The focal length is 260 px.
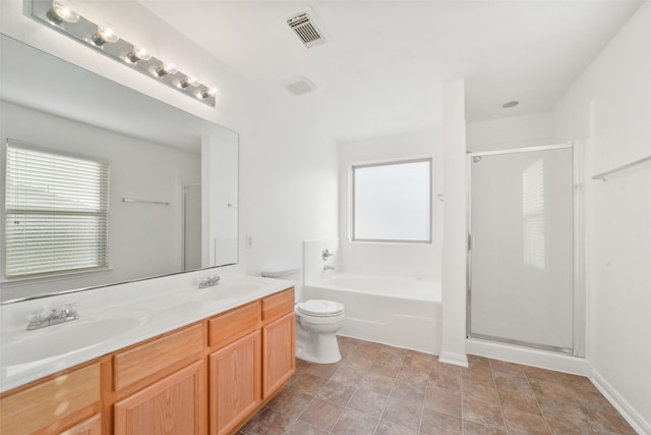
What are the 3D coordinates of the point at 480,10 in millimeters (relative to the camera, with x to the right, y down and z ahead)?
(933, -1243, 1569)

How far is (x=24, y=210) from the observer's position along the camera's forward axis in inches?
44.2

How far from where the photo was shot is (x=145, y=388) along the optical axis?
105cm

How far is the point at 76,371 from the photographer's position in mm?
856

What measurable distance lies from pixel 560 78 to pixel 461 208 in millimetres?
1441

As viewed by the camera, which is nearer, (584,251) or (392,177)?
(584,251)

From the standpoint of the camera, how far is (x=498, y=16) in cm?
162

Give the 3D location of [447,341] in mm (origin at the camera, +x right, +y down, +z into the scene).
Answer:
(1112, 1136, 2387)

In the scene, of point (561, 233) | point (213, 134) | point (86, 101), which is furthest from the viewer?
point (561, 233)

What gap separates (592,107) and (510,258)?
1388 millimetres

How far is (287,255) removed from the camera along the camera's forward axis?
2779 mm

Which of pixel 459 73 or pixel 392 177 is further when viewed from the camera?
pixel 392 177

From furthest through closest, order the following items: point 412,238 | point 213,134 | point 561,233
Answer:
point 412,238 → point 561,233 → point 213,134

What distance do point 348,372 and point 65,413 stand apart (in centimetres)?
184

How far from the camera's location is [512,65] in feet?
6.97

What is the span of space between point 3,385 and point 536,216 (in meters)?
3.31

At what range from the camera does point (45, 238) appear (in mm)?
1181

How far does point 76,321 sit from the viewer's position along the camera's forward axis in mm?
1132

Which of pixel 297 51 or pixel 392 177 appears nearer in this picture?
pixel 297 51

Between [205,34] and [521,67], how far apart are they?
8.04 feet

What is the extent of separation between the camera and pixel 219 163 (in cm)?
198

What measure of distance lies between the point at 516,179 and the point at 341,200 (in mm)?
2275

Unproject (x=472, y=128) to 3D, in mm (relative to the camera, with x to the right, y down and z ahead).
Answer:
(1881, -1133, 3338)
